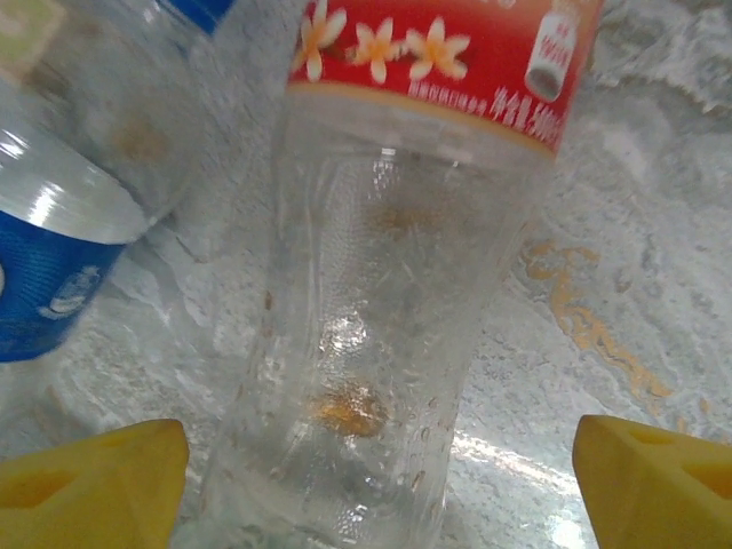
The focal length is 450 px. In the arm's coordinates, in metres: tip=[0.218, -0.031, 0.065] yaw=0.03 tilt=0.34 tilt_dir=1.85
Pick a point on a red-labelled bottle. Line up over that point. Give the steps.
Red-labelled bottle: pixel (378, 310)
Spot straight below the gripper: (391, 364)
Gap right in the image ≈ -0.004 m
Gap up in the image ≈ 0.018 m
Image right, in the arm's axes = (cos(yaw), sin(yaw)) = (cos(0.03), sin(0.03)) = (1.000, 0.030)
Image up, in the arm's axes = (-sin(yaw), cos(yaw)) = (-0.030, 1.000)
Move = gap right × image right + gap up × image up = -0.004 × (1.000, 0.030) + 0.018 × (-0.030, 1.000) = (-0.005, 0.018) m
Target = tip + move = (0.218, -0.031) + (-0.005, 0.018) = (0.213, -0.013) m
Length of the move = √((-0.005)² + 0.018²) = 0.019 m
Lined up to begin with (within 0.02 m)? 0.019 < 0.02, so yes
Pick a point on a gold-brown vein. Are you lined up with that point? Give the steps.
Gold-brown vein: pixel (595, 326)
Spot straight below the gripper: (391, 364)
Gap right in the image ≈ 0.062 m
Gap up in the image ≈ 0.013 m
Image right, in the arm's axes = (cos(yaw), sin(yaw)) = (cos(0.03), sin(0.03)) = (1.000, 0.030)
Image up, in the arm's axes = (-sin(yaw), cos(yaw)) = (-0.030, 1.000)
Move = gap right × image right + gap up × image up = 0.062 × (1.000, 0.030) + 0.013 × (-0.030, 1.000) = (0.062, 0.015) m
Target = tip + move = (0.218, -0.031) + (0.062, 0.015) = (0.280, -0.016) m
Length of the move = √(0.062² + 0.015²) = 0.064 m
Lined up (within 0.02 m)? 0.064 ≥ 0.02, so no
